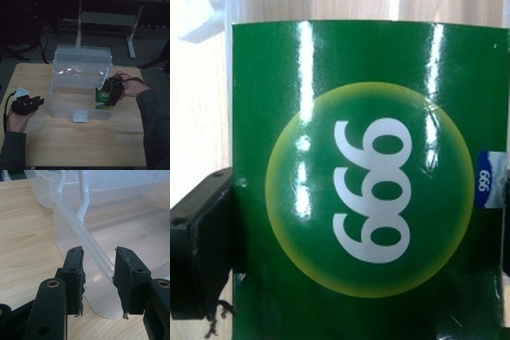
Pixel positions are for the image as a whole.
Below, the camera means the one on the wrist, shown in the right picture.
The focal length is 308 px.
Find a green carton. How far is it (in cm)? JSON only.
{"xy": [366, 192], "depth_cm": 7.2}
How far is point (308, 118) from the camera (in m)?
0.07
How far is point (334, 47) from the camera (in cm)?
6.8
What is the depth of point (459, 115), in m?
0.07
